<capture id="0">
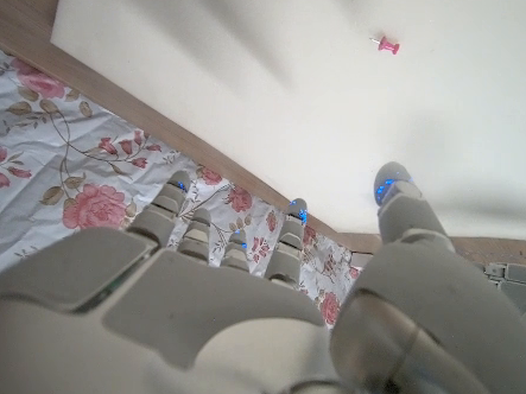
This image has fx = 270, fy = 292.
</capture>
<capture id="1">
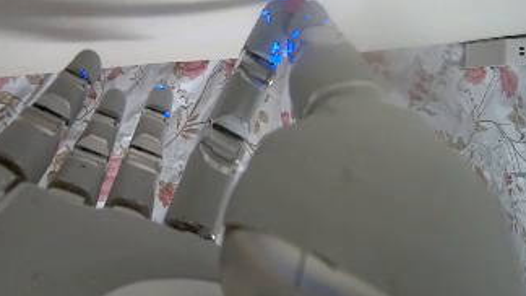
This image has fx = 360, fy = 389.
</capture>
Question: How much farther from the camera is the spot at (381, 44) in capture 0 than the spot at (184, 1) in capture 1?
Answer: 6.2cm

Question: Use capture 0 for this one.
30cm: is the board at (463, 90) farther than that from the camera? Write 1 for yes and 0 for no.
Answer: 0

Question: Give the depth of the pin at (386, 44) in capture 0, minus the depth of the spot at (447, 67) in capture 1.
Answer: -58.4cm

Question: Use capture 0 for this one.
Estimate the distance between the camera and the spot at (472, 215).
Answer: 38.5cm

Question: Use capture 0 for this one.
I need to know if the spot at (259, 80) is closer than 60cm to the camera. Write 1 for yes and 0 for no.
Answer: 1

